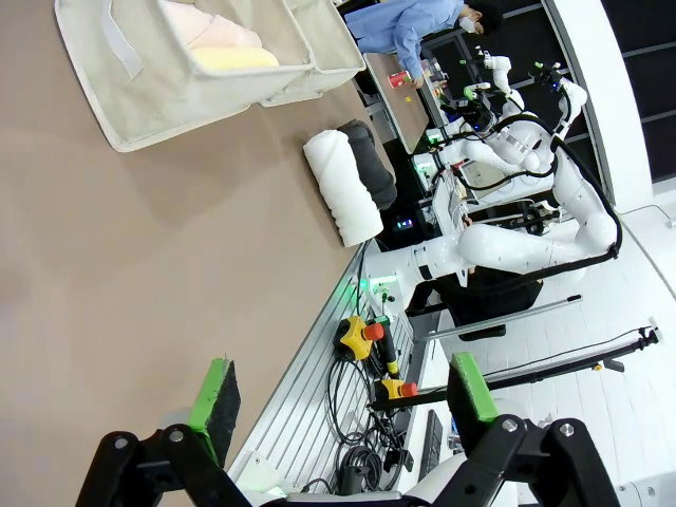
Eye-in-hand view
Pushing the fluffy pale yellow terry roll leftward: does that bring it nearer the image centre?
no
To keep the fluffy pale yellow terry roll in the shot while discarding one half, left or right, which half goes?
right
